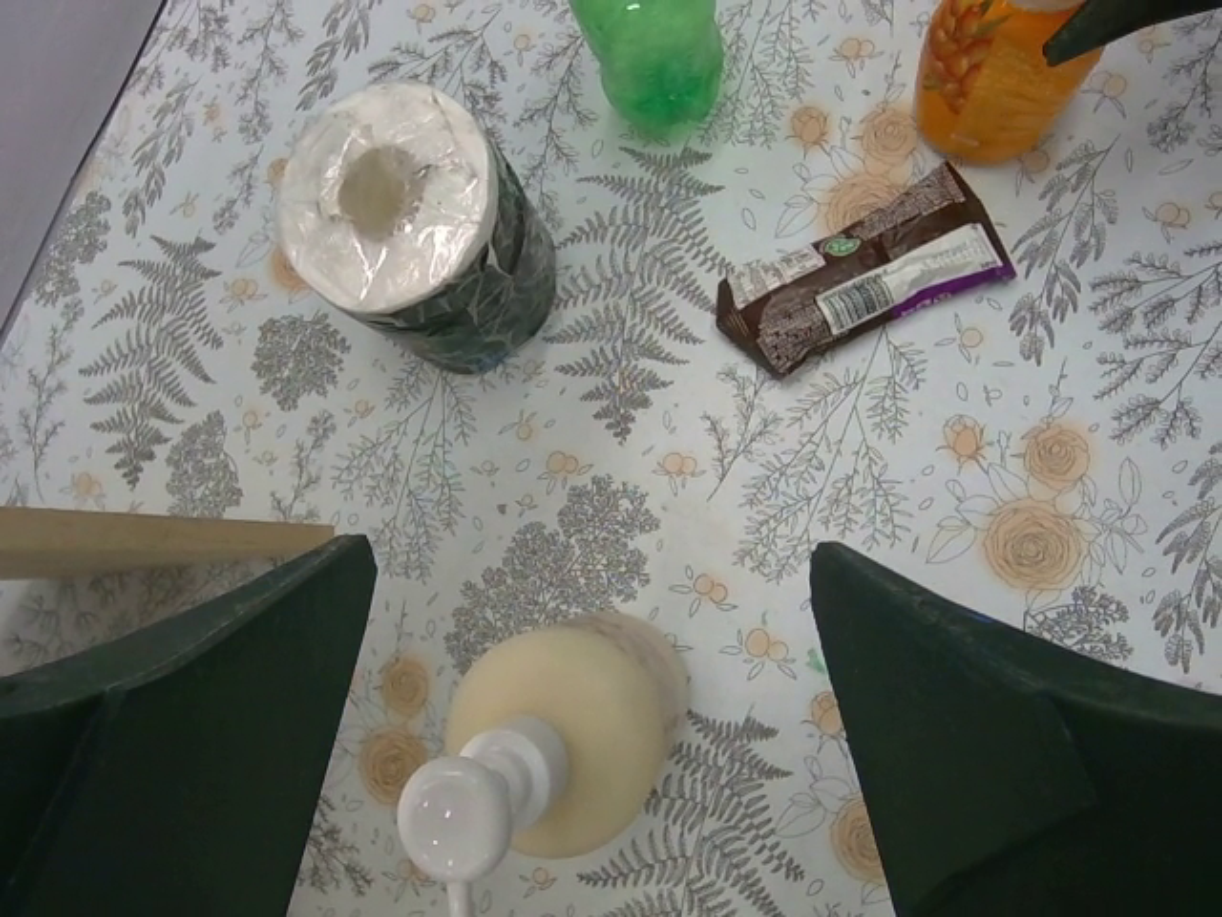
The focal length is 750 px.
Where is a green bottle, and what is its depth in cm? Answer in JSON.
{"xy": [659, 52], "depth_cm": 32.2}
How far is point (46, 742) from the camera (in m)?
0.06
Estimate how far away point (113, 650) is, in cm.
8.9
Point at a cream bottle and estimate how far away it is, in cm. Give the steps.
Position in the image: (566, 715)
Edge pixels: (490, 651), (591, 848)
Apparent size = √((591 − 490)² + (848 − 651)²) = 221 px
Real size ≈ 7.3 cm
Distance = focal length × real size / apparent size = 750 × 7.3 / 221 = 24.8 cm
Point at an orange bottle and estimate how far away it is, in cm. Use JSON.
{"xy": [990, 96], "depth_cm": 30.6}
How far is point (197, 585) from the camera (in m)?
0.43
